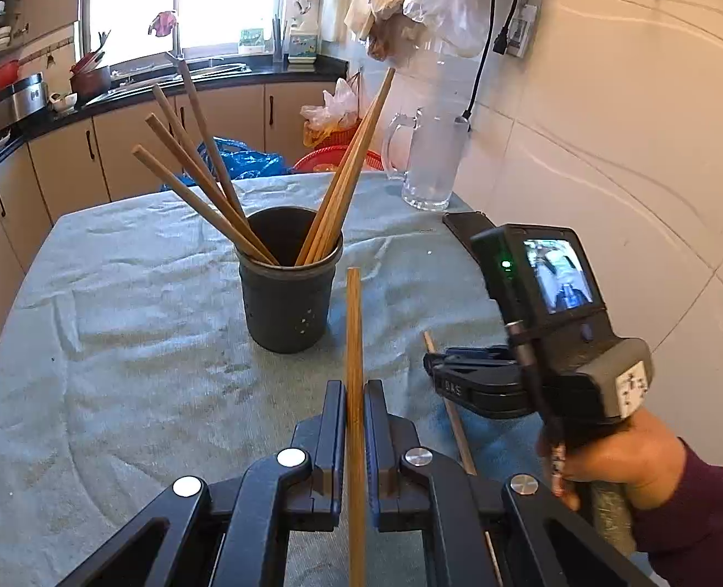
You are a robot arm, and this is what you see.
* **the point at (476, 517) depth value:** 5.6 centimetres
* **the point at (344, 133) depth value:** 115.4 centimetres
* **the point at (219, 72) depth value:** 112.0 centimetres
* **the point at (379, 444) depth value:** 8.3 centimetres
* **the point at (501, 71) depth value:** 52.7 centimetres
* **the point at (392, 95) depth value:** 93.8 centimetres
